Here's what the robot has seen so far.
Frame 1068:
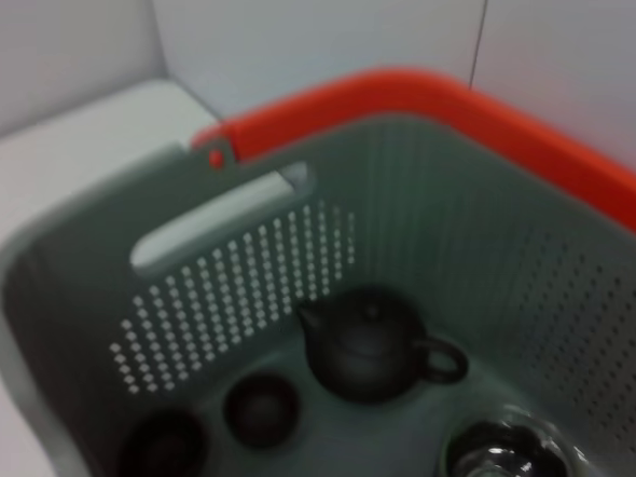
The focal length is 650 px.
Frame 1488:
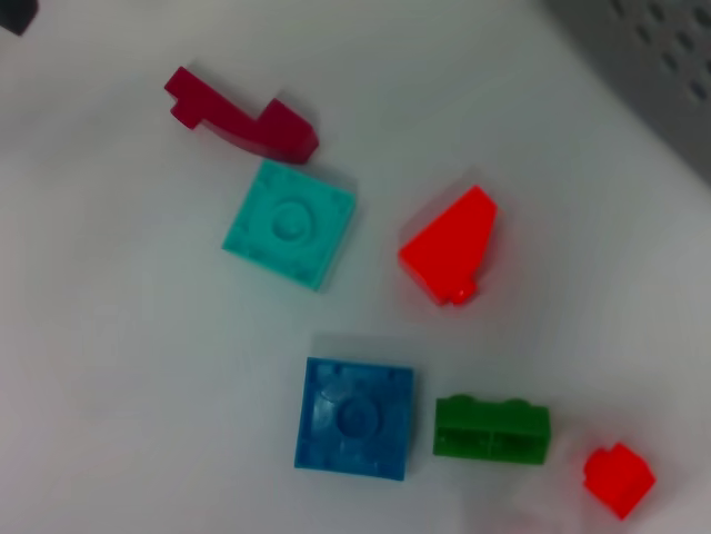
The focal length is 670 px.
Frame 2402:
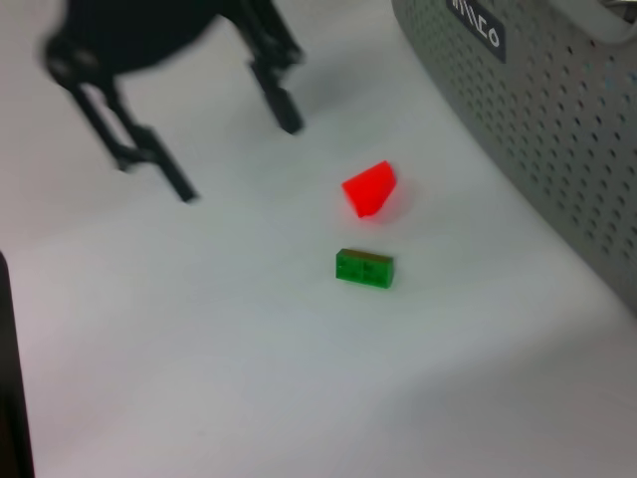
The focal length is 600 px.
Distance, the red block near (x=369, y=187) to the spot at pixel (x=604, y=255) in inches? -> 5.3
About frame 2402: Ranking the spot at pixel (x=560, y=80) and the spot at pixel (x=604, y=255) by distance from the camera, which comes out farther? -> spot at pixel (x=604, y=255)
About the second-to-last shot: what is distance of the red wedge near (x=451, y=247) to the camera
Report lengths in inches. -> 7.8
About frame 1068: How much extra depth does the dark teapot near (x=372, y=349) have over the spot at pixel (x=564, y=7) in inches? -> 4.1
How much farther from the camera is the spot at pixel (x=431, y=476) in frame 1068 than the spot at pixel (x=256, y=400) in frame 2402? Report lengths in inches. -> 2.8
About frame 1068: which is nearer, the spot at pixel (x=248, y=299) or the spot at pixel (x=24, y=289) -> spot at pixel (x=24, y=289)
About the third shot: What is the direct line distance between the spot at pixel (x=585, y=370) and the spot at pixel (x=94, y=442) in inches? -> 10.3
